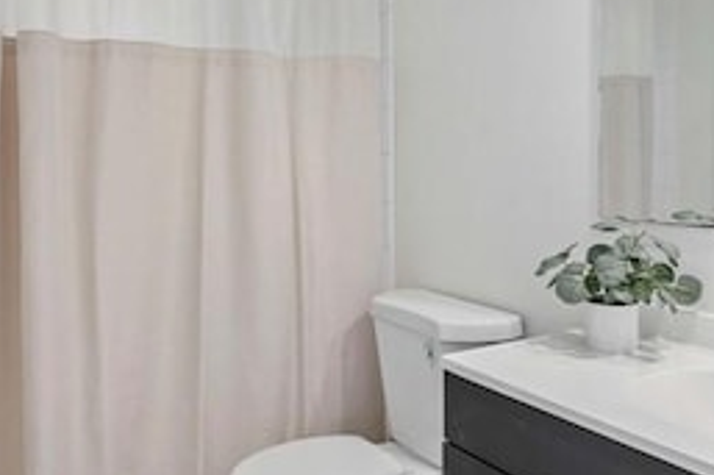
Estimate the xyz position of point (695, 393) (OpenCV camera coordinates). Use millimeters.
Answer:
(608, 276, 1343)

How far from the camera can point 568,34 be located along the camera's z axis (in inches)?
67.0

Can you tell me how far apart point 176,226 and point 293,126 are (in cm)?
46

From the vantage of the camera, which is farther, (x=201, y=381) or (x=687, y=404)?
(x=201, y=381)

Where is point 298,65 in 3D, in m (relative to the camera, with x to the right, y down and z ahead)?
(-0.19, -0.53, 2.09)

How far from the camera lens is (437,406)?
1866 millimetres

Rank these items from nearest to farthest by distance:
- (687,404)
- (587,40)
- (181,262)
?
(687,404)
(587,40)
(181,262)

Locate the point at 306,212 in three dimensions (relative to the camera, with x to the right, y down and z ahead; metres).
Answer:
(-0.16, -0.08, 2.10)

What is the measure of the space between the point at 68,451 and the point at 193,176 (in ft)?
2.61

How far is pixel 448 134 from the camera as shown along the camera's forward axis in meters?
2.09

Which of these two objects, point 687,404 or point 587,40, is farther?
point 587,40

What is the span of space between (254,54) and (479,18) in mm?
644

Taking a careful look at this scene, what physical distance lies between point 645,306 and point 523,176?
459 mm

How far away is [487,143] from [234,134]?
0.73 metres

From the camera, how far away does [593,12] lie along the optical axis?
1.64m

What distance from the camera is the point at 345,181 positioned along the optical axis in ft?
7.18

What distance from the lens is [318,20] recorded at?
2106 millimetres

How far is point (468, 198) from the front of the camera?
6.66 ft

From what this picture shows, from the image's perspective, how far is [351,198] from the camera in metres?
2.21

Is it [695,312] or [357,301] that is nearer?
[695,312]

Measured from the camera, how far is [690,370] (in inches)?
53.3

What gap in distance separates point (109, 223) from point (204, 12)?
0.65m

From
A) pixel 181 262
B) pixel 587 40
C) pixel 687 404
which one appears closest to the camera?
pixel 687 404
